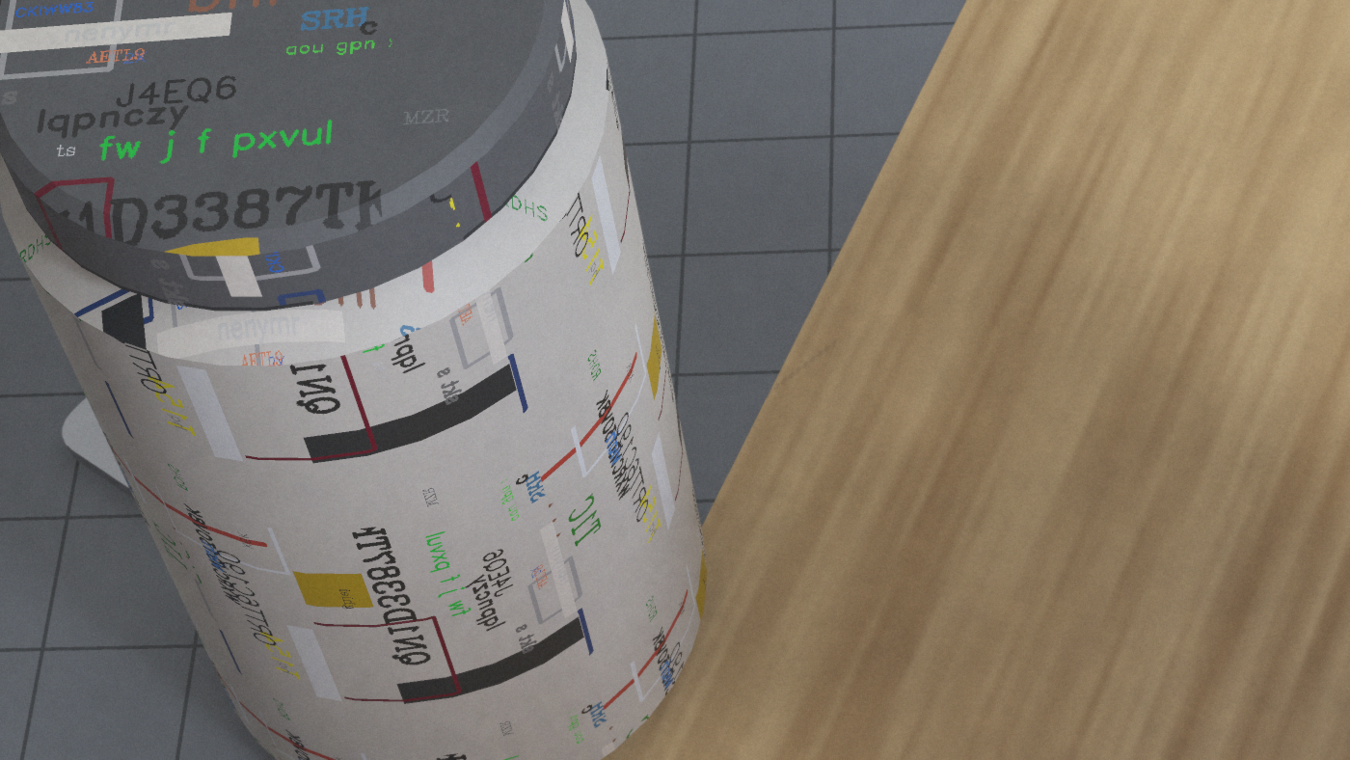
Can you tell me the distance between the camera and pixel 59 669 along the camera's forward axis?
0.506m

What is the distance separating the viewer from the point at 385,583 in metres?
0.420

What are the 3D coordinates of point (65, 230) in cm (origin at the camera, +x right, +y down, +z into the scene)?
(-7.5, -1.8, 37.6)

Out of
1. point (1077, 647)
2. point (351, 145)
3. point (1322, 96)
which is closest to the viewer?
point (351, 145)

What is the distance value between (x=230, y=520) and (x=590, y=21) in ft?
0.271

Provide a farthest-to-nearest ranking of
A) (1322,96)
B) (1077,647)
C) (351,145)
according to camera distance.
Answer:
(1322,96)
(1077,647)
(351,145)

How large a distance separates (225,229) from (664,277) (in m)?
0.181

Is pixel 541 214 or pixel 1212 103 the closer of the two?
pixel 541 214

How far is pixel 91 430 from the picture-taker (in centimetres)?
53.0

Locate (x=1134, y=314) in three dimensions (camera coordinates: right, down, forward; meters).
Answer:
(0.078, -0.011, 0.522)

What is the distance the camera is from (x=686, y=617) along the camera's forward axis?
0.479 meters

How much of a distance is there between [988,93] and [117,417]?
0.673ft

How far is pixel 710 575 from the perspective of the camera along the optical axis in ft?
1.646

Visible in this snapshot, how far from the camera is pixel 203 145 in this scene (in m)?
0.374

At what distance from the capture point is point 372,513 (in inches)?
15.99

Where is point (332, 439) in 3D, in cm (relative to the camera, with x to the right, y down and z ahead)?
(-4.4, 0.8, 39.2)

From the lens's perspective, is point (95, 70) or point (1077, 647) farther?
point (1077, 647)

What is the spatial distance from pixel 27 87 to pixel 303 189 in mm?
42

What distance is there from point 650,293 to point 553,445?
32mm

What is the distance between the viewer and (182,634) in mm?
507

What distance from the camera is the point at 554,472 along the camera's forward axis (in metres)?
0.418

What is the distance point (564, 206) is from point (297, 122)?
0.118 ft

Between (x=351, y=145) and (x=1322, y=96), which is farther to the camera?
(x=1322, y=96)
